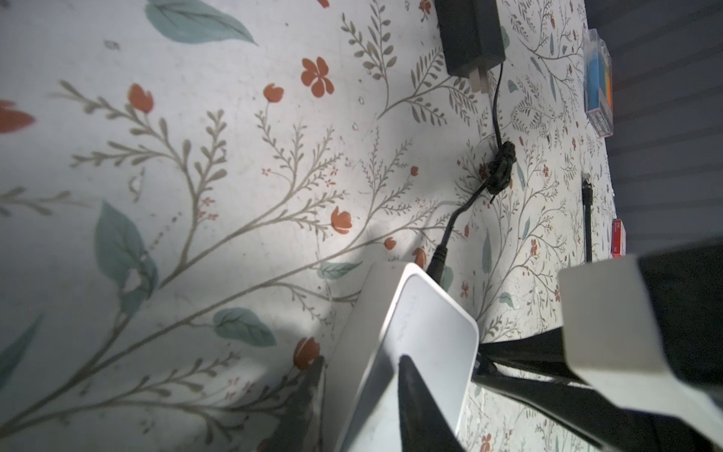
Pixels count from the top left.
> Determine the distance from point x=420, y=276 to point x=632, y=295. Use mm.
64 mm.
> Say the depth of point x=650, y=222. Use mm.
497 mm.
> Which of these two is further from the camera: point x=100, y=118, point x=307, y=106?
Point x=307, y=106.
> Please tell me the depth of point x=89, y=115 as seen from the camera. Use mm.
69 mm.
